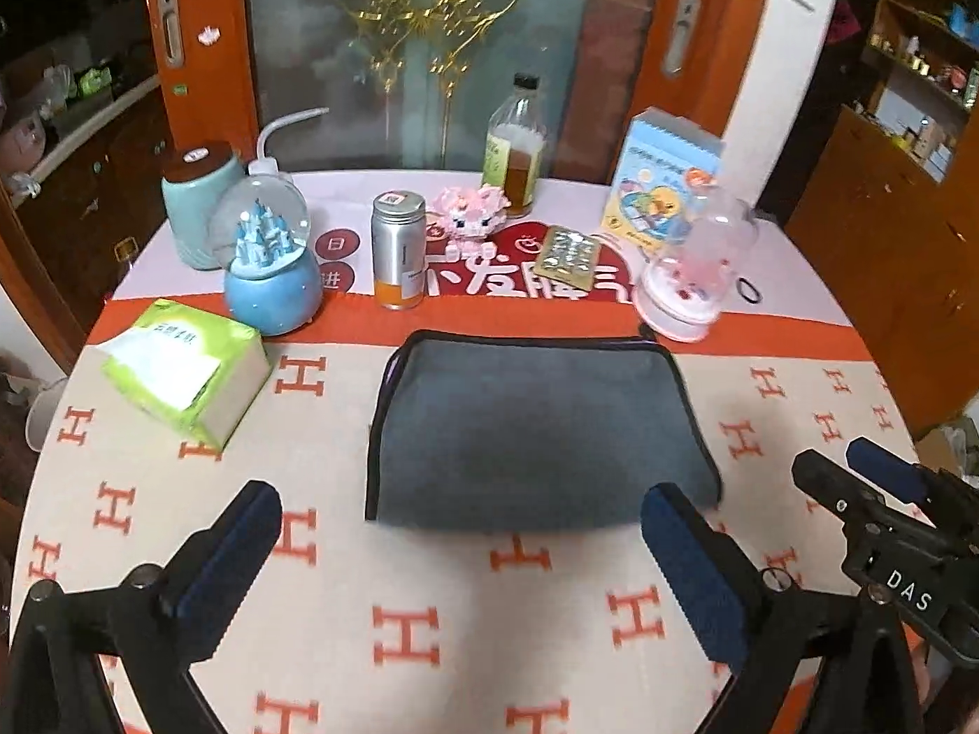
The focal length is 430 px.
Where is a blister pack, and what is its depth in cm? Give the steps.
Position in the image: (572, 258)
Edges: (539, 248), (595, 266)
Size in pixels = √((595 - 539)² + (266 - 248)²) = 59 px
Physical size ≈ 7.3 cm
Distance from the camera = focal length × physical size / size in pixels = 430 × 7.3 / 59 = 53.2 cm
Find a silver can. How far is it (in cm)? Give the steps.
Position in the image: (398, 251)
Edges: (371, 249), (425, 249)
Size in pixels = 425 - 371 = 54 px
Physical size ≈ 5.1 cm
Distance from the camera = focal length × physical size / size in pixels = 430 × 5.1 / 54 = 40.6 cm
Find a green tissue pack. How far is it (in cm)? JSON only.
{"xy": [187, 370], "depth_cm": 29.5}
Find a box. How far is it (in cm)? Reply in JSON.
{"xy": [663, 177], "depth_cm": 47.0}
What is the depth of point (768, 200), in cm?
229.5
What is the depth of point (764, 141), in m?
0.577
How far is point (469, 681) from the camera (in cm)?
23.7
